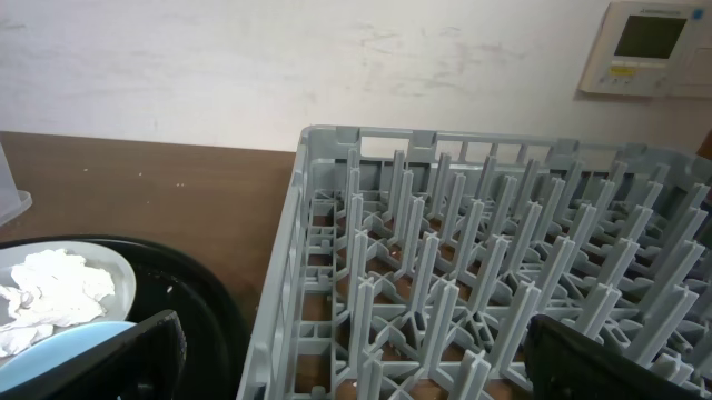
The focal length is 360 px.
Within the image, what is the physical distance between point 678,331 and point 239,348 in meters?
0.368

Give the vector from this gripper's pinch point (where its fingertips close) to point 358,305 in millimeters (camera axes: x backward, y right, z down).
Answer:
(-129, 4, 31)

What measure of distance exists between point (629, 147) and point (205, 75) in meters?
0.627

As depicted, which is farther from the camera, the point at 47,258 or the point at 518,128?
the point at 518,128

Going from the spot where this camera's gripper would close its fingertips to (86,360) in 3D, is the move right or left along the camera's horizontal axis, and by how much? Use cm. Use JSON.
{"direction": "left", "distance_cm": 4.9}

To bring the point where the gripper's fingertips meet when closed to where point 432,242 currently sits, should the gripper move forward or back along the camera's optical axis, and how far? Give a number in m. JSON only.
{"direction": "forward", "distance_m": 0.177}

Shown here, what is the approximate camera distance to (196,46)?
21.74 inches

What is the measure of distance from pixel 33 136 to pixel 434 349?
74.5 centimetres

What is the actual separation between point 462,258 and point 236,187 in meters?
0.325

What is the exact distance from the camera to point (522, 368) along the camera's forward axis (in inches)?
10.42

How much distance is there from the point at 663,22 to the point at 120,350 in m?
0.730

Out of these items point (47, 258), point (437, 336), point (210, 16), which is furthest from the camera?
point (210, 16)

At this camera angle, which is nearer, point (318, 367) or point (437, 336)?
point (437, 336)

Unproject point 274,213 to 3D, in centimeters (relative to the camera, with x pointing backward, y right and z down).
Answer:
(-46.1, -10.0, 1.9)

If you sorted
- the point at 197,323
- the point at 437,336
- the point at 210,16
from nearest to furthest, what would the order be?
the point at 437,336 < the point at 197,323 < the point at 210,16

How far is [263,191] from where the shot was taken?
0.507m

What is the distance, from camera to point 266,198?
493 millimetres

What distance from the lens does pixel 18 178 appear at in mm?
491

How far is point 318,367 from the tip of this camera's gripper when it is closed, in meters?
0.197

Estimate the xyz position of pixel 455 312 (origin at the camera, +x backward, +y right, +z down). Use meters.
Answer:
(-0.313, 0.089, 0.099)

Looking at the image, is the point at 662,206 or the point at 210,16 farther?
the point at 210,16

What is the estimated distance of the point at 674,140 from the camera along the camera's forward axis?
0.615 meters

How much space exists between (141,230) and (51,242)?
0.084 meters

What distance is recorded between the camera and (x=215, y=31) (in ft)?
1.780

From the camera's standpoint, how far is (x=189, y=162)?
1.876 ft

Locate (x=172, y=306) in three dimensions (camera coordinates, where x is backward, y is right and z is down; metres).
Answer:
(-0.311, -0.156, 0.093)

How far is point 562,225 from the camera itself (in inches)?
17.71
